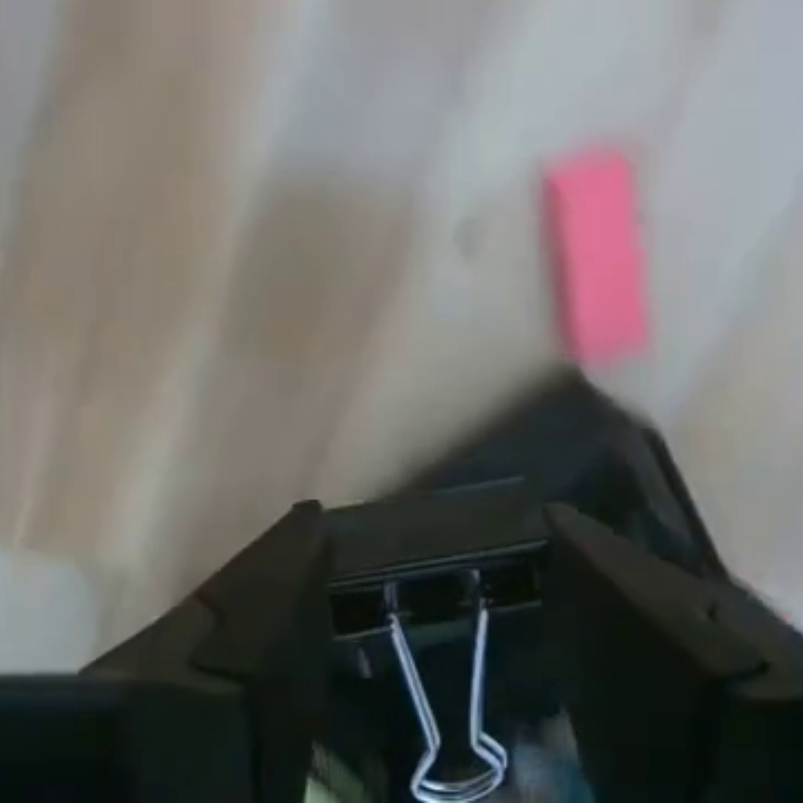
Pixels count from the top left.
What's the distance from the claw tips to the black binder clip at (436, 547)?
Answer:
8 mm.
